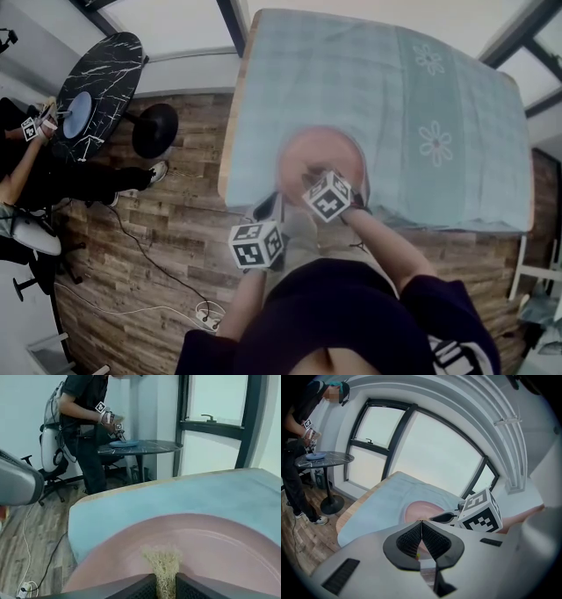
[request] Which of point (203, 496) and the pink plate at pixel (242, 550) is the camera farther from?
[reply] point (203, 496)
[request] If you stretched a string from point (154, 558) straight to the pink plate at pixel (242, 550), how long would it be, in mm?
[reply] 124
[request] How far away from the viewer does point (170, 424) sit, in mm?
[reply] 1457
[request] Which is farther out, point (69, 570) or point (139, 585)?
[reply] point (69, 570)
